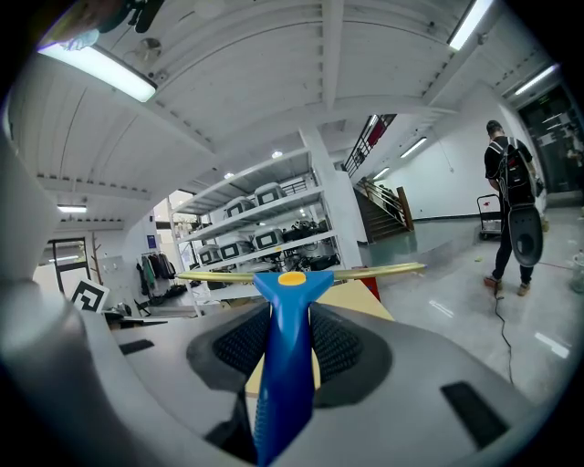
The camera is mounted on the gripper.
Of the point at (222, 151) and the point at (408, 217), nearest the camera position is the point at (222, 151).
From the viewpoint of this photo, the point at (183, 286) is 4.1 m away.
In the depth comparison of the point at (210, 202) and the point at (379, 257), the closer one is the point at (210, 202).
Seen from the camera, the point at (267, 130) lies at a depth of 1.7 m.
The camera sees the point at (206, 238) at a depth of 1.9 m.
